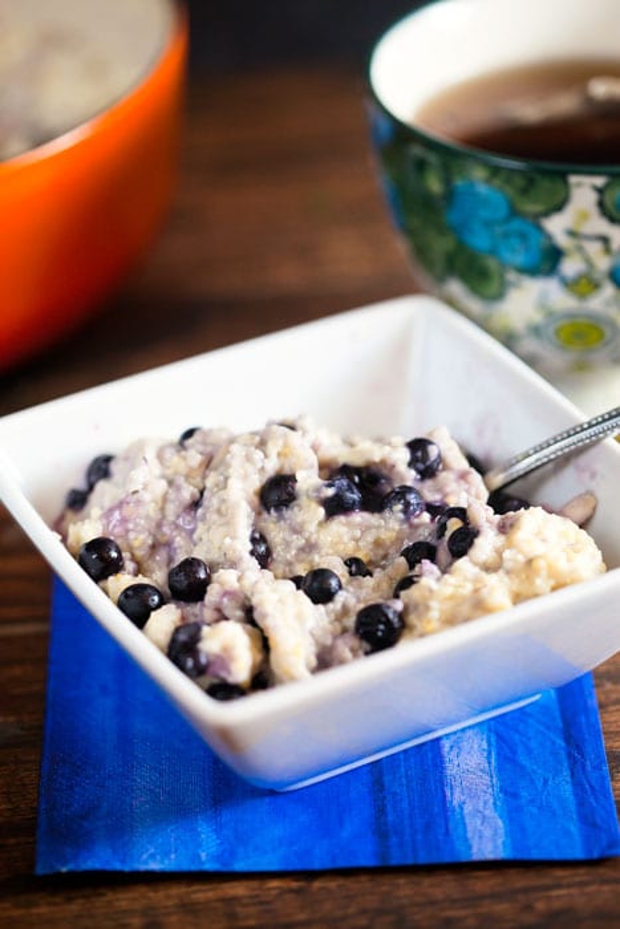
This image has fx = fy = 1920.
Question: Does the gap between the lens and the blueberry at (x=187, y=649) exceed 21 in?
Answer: nope

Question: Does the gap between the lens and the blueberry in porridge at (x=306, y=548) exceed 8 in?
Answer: yep

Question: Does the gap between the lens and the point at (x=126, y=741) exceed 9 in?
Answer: yep

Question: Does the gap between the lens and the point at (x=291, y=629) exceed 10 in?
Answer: yep

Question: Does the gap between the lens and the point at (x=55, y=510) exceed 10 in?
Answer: yep

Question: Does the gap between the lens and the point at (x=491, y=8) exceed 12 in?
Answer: yep

